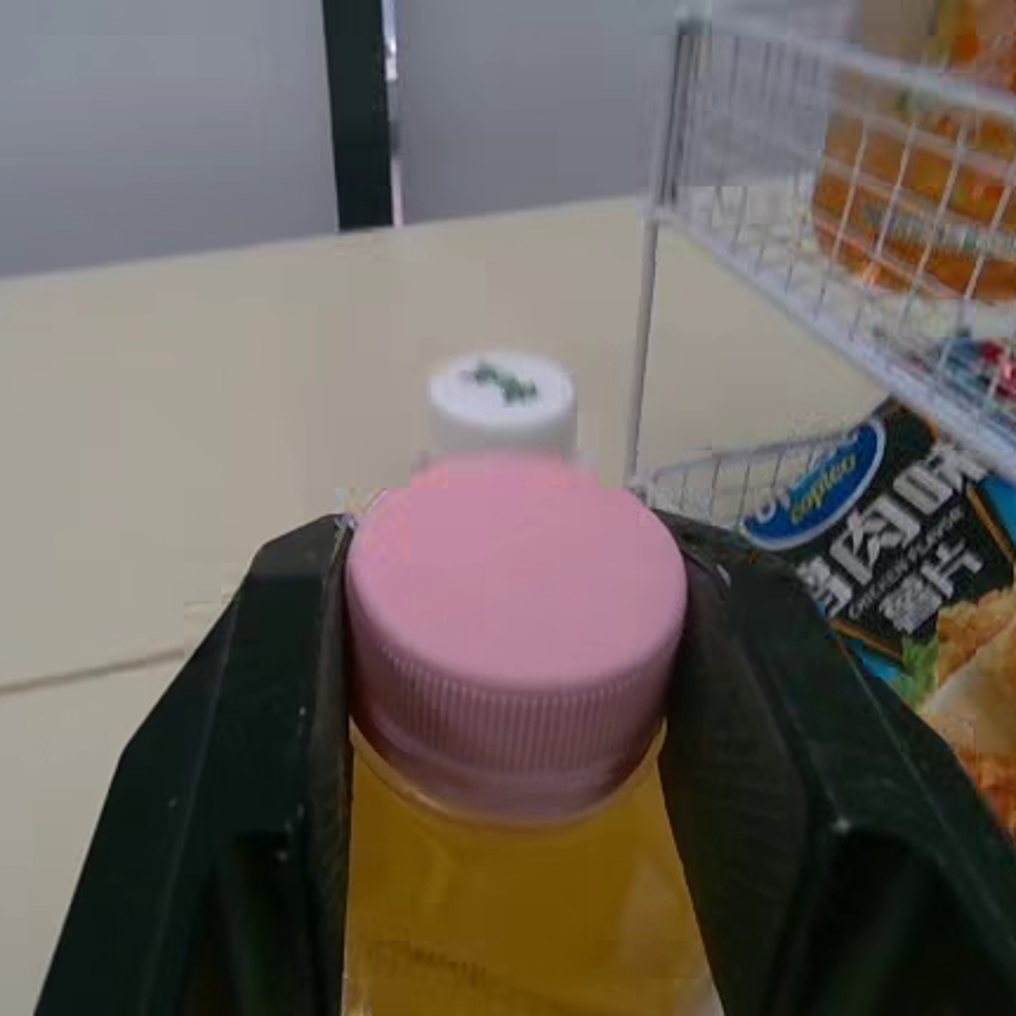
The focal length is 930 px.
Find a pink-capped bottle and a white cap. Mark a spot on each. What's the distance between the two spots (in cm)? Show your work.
Pink-capped bottle: at (517, 592), depth ~ 7.8 cm
White cap: at (496, 401), depth ~ 18.3 cm
Difference across the image ~ 2.3 cm
Depth difference = 18.3 - 7.8 = 10.5 cm
Total distance = sqrt(difference across the image**2 + depth difference**2) = sqrt(2.3**2 + 10.5**2) = 10.7 cm
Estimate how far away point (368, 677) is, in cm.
7.9
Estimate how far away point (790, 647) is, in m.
0.069
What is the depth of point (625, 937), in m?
0.092
